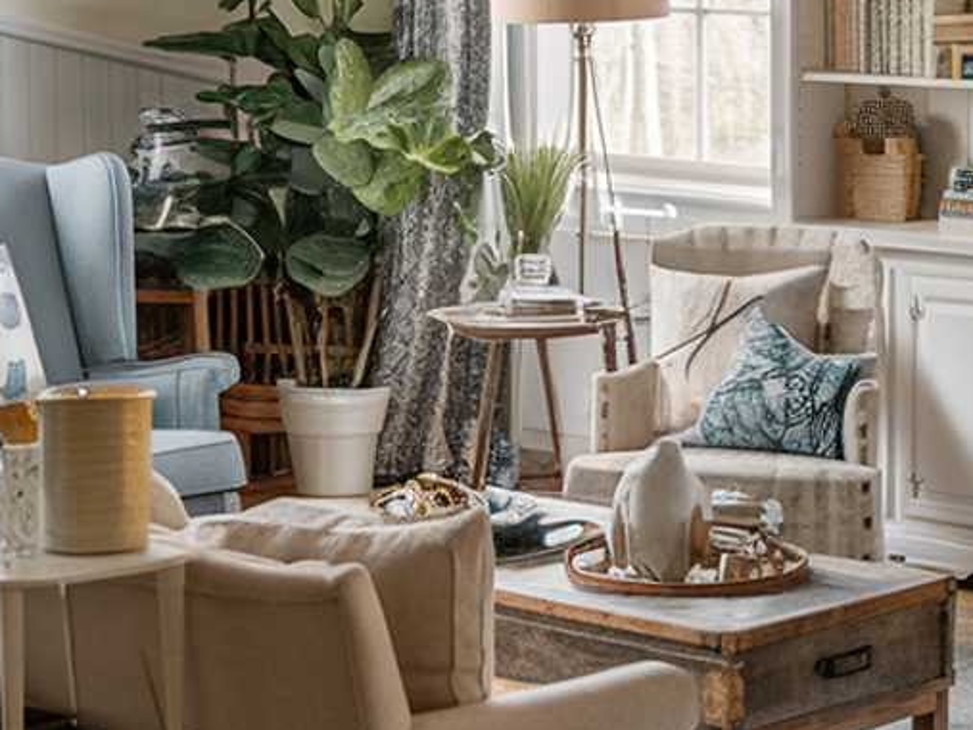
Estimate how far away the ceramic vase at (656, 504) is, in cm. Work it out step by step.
Edge pixels: (664, 439), (664, 586)
Actual size: about 24.8 cm
Size in the image = 586 - 439 = 147 px
Focal length: about 3050 px
Depth = focal length * actual size / size in the image = 3050 * 24.8 / 147 = 514.6 cm
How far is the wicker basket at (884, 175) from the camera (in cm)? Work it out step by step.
Edge pixels: (879, 133), (879, 224)
Actual size: about 22.7 cm
Size in the image = 224 - 133 = 91 px
Depth = focal length * actual size / size in the image = 3050 * 22.7 / 91 = 760.8 cm
